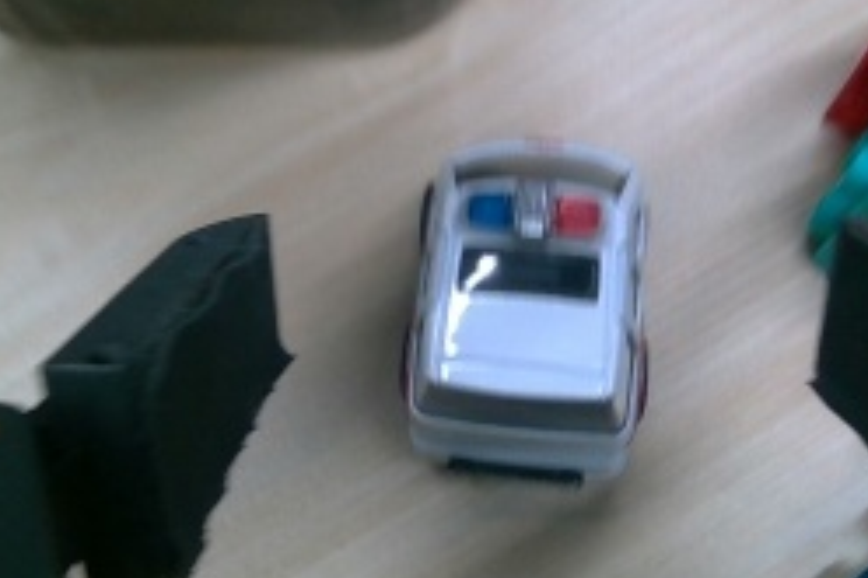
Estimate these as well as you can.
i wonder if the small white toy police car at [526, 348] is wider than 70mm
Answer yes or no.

No

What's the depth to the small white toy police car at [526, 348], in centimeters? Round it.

About 11cm.

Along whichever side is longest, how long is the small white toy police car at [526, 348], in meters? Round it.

It's about 0.05m long.

